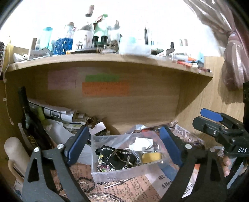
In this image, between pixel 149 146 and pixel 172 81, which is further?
pixel 172 81

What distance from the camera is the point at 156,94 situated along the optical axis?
472 mm

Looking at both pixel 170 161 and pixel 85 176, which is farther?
pixel 170 161

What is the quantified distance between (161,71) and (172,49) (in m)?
0.268

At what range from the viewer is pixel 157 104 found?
1.611 ft

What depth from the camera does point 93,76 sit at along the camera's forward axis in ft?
1.241

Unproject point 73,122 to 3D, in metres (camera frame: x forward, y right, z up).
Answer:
(0.308, -0.185, -0.082)

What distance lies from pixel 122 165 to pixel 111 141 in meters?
0.176

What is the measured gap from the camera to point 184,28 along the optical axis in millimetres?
373

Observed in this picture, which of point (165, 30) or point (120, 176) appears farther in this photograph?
point (165, 30)

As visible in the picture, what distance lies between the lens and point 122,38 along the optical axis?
6.56 inches

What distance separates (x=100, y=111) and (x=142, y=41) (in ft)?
1.189

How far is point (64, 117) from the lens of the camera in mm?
267

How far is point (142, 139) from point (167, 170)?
0.510ft

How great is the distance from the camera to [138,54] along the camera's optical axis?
0.561ft

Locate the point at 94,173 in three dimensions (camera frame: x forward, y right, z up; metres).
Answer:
(0.168, -0.071, -0.175)

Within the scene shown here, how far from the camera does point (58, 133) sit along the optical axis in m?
0.253
